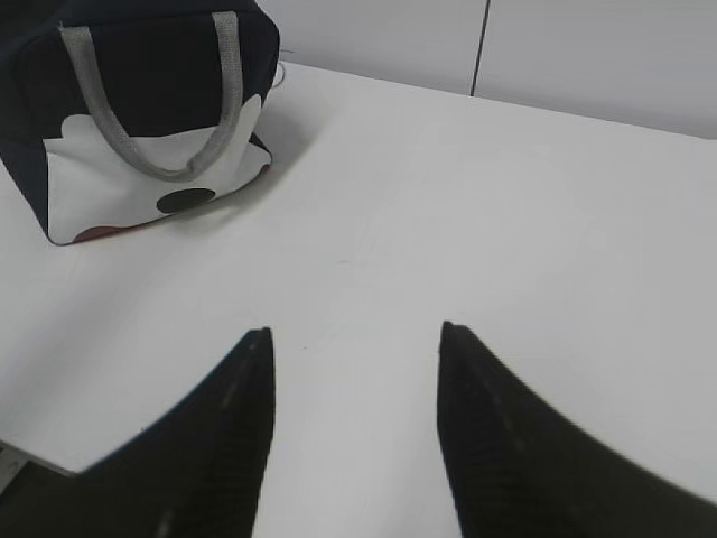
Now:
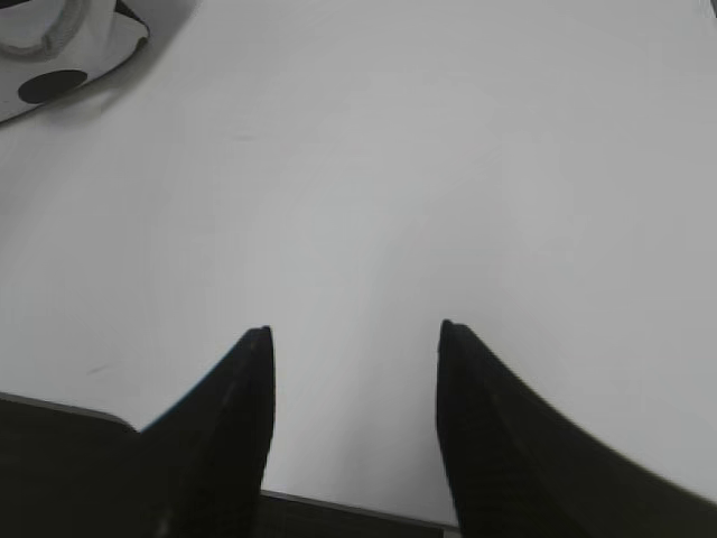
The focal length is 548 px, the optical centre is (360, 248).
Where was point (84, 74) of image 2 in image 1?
[212, 192]
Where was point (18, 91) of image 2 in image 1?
[157, 203]
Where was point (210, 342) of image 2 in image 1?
[286, 460]
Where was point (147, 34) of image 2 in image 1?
[270, 161]
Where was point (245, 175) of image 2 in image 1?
[339, 296]
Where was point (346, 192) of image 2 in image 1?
[433, 324]
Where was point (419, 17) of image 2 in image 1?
[516, 164]
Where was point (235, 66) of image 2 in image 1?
[342, 195]
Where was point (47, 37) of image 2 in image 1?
[191, 163]
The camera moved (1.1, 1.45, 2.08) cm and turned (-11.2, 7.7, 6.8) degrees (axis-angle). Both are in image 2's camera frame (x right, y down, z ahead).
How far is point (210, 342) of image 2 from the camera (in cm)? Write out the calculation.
In image 1: (286, 460)
Lens distortion: small
Corrected for the turn = (286, 460) rotated by (11.2, -7.7, -6.8) degrees = (234, 359)
Disparity in x = 234 - 210 = 24 px
Pixels from centre = 234 - 360 = -126 px
Depth = (focal length * move right - pixels from centre * move ahead) / disparity = (548 * 1.1 - (-126) * 2.08) / 24 = (602.8 - (-262.08)) / 24 = 864.88 / 24 = 36.0 cm
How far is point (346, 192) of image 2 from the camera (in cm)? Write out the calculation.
In image 1: (433, 324)
Lens distortion: small
Corrected for the turn = (433, 324) rotated by (11.2, -7.7, -6.8) degrees = (361, 212)
Disparity in y = 212 - 192 = 20 px
Pixels from centre = 212 - 248 = -36 px
Depth = (focal length * move down - pixels from centre * move ahead) / disparity = (548 * 1.45 - (-36) * 2.08) / 20 = (794.6 - (-74.88)) / 20 = 869.48 / 20 = 43.5 cm
